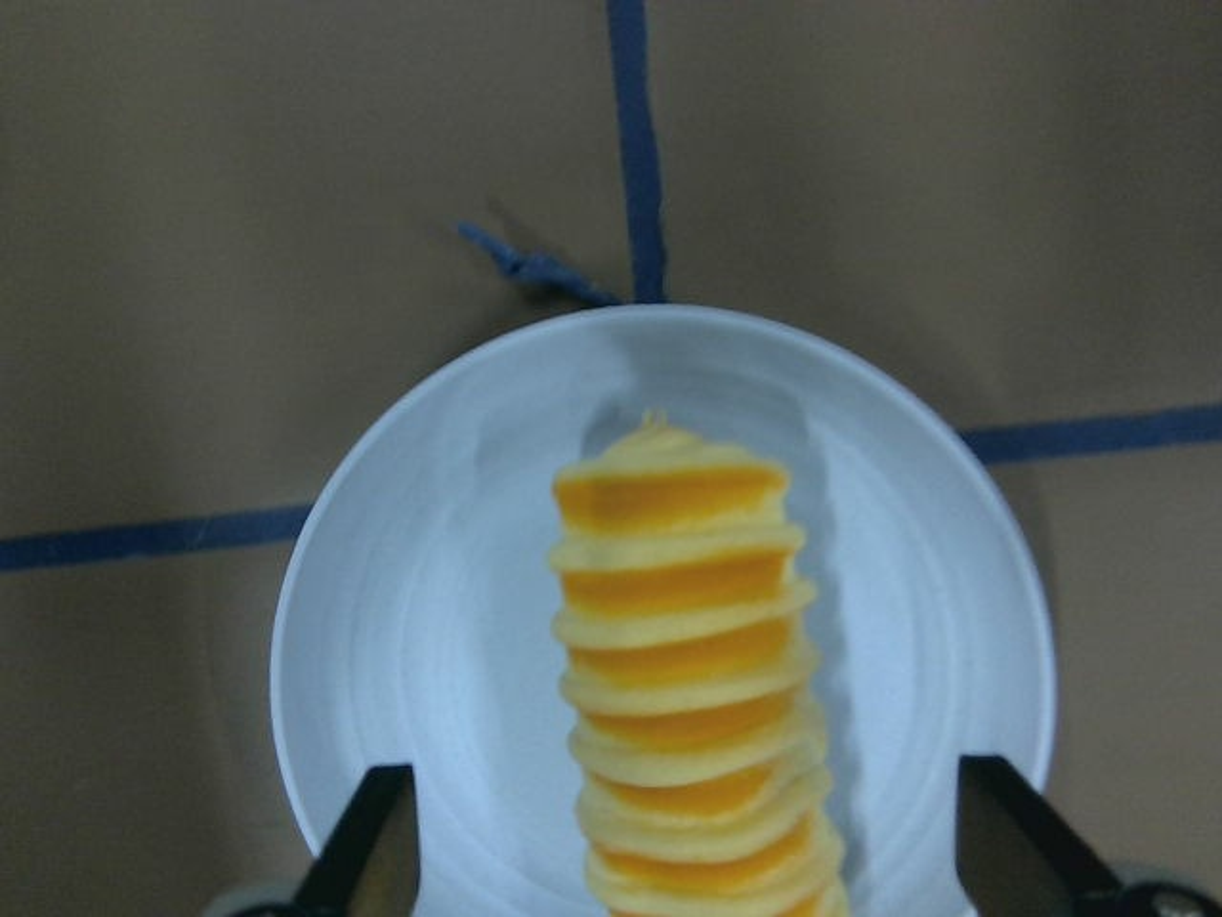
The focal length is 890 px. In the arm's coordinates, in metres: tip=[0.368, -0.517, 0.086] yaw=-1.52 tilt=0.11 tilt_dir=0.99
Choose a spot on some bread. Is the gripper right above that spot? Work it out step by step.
Bread: at (680, 650)
Going straight down, the gripper lands at: (683, 706)
Gap right in the image ≈ 0.000 m
Gap up in the image ≈ 0.012 m
Image right, in the arm's axes = (cos(yaw), sin(yaw)) = (cos(-1.52), sin(-1.52)) = (0.051, -0.999)
Image up, in the arm's axes = (-sin(yaw), cos(yaw)) = (0.999, 0.051)
Move = gap right × image right + gap up × image up = 0.000 × (0.051, -0.999) + 0.012 × (0.999, 0.051) = (0.012, 0.001) m
Goal = tip + move = (0.368, -0.517) + (0.012, 0.001) = (0.380, -0.516) m
Length of the move = √(0.012² + 0.001²) = 0.012 m
Lined up (within 0.02 m)? 0.012 < 0.02, so yes
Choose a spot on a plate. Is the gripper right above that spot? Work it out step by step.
Plate: at (419, 612)
Going straight down, the gripper lands at: (683, 706)
Gap right in the image ≈ -0.076 m
Gap up in the image ≈ 0.011 m
Image right, in the arm's axes = (cos(yaw), sin(yaw)) = (cos(-1.52), sin(-1.52)) = (0.051, -0.999)
Image up, in the arm's axes = (-sin(yaw), cos(yaw)) = (0.999, 0.051)
Move = gap right × image right + gap up × image up = -0.076 × (0.051, -0.999) + 0.011 × (0.999, 0.051) = (0.007, 0.076) m
Goal = tip + move = (0.368, -0.517) + (0.007, 0.076) = (0.375, -0.441) m
Length of the move = √(0.007² + 0.076²) = 0.076 m
Lined up (within 0.02 m)? 0.076 ≥ 0.02, so no
